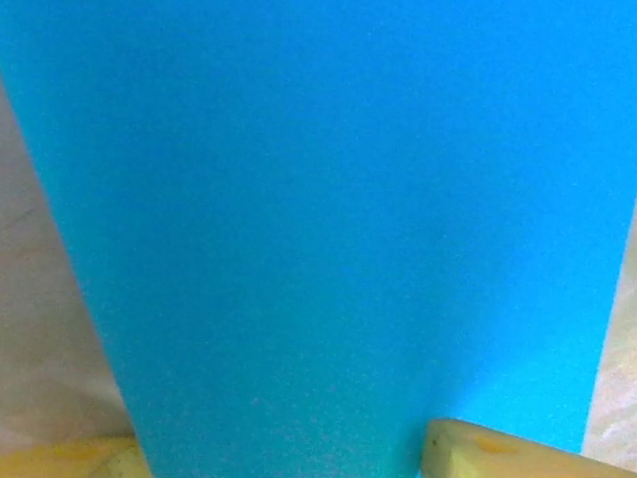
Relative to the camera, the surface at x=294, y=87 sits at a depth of 0.058 m.
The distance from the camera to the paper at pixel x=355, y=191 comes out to 0.066 m.
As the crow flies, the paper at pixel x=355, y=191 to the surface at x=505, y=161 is 0.022 m.
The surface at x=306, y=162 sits 0.062 m from the camera.
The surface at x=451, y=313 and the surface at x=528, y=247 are 0.015 m apart.
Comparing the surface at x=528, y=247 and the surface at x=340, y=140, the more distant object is the surface at x=528, y=247.
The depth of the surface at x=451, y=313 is 0.082 m.
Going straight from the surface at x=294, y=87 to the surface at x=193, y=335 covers 0.033 m.
